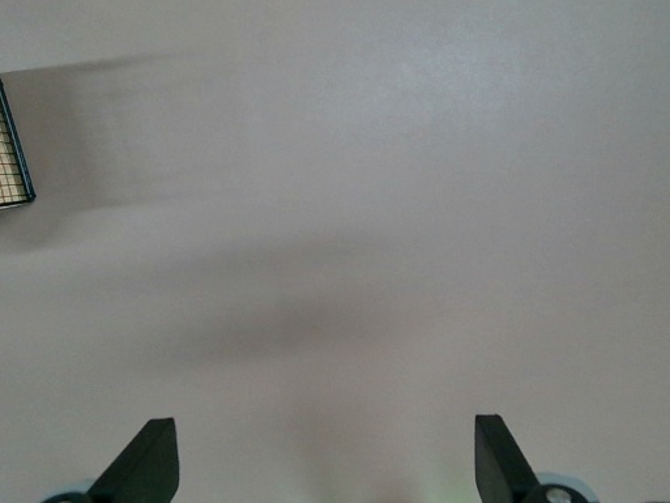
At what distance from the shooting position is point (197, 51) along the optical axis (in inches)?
23.46

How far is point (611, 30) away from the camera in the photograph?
0.555 meters

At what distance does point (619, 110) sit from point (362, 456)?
548 mm

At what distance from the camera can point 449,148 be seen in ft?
1.957

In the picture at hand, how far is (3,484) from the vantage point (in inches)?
29.03

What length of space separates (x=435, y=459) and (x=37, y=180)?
629mm

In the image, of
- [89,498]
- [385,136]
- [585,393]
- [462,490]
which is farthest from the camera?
[462,490]

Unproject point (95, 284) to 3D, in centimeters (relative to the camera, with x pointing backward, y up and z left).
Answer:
(-66.5, -4.2, 30.7)

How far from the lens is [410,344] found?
25.63 inches

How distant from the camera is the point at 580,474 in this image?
26.44 inches

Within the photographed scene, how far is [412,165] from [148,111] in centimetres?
32.5

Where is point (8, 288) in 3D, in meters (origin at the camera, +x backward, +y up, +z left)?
(-0.675, -0.047, 0.424)

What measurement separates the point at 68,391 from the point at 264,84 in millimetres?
486

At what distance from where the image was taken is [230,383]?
0.681 meters

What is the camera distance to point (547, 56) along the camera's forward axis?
1.858 feet

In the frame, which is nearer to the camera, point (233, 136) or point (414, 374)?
point (233, 136)

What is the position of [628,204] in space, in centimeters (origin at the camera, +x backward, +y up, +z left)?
(-59.3, 5.7, -35.8)

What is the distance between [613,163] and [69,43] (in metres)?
0.663

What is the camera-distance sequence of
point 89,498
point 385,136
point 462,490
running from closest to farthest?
point 89,498
point 385,136
point 462,490

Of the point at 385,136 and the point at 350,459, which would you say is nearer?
the point at 385,136

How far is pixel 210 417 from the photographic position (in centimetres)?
69.3

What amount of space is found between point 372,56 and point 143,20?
0.273 metres

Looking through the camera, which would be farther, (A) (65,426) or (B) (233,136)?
(A) (65,426)
